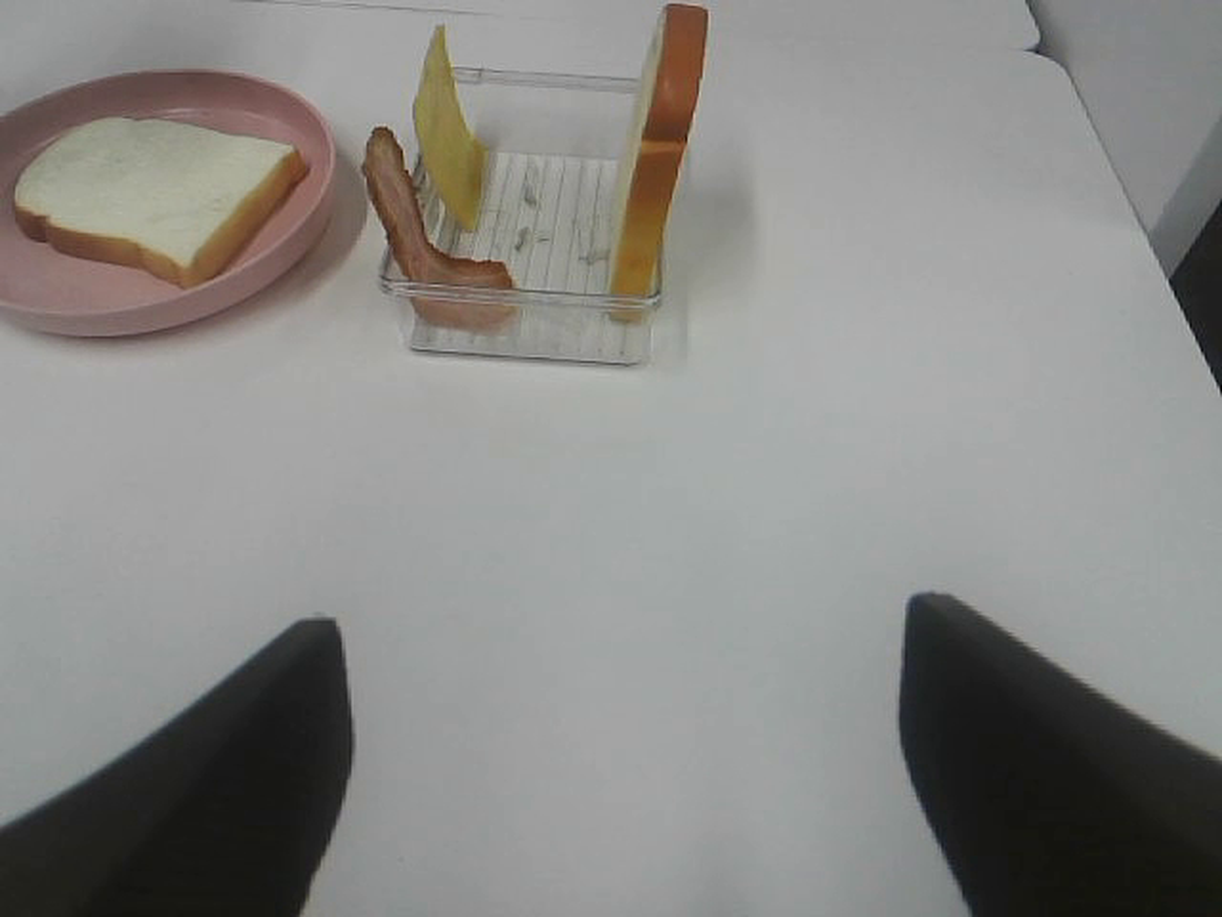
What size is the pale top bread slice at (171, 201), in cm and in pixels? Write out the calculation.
Physical size ≈ 13.1 cm
Endpoints: (24, 173), (263, 220)
Size in the image = √((263 - 24)² + (220 - 173)²) = 244 px
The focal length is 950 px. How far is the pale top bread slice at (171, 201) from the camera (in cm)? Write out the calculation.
Depth = focal length · physical size / size in the image = 950 · 13.1 / 244 = 51.0 cm
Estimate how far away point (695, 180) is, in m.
0.572
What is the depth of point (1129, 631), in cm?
39.0
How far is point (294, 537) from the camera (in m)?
0.405
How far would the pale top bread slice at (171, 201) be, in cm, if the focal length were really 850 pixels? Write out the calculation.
Depth = focal length · physical size / size in the image = 850 · 13.1 / 244 = 45.6 cm
